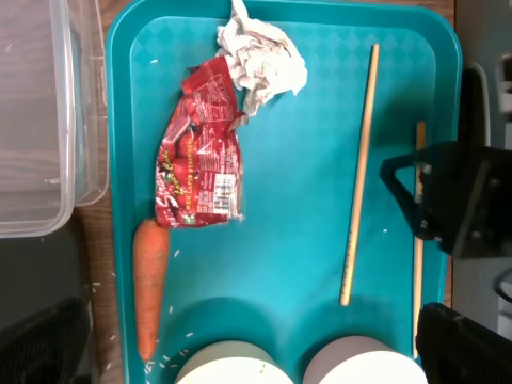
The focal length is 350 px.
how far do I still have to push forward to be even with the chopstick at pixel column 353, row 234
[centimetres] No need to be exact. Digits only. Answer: 21
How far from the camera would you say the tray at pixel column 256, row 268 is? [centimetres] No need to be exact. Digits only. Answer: 32
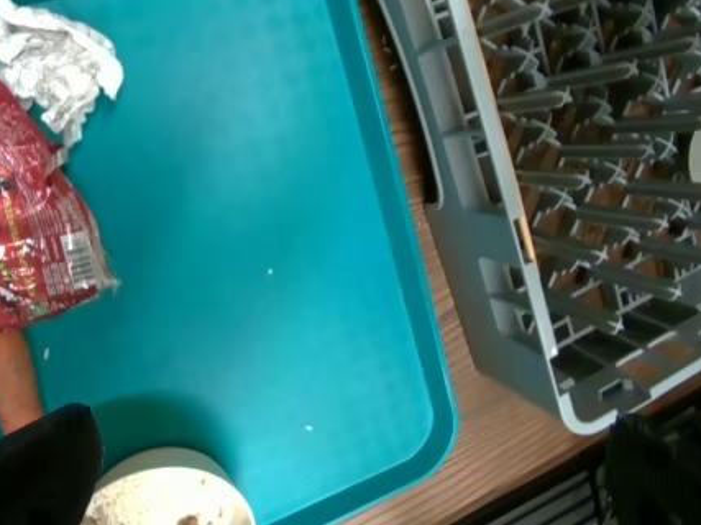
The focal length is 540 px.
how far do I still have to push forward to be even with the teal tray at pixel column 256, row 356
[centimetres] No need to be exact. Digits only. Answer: 23
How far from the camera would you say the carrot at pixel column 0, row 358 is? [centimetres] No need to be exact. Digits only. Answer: 30
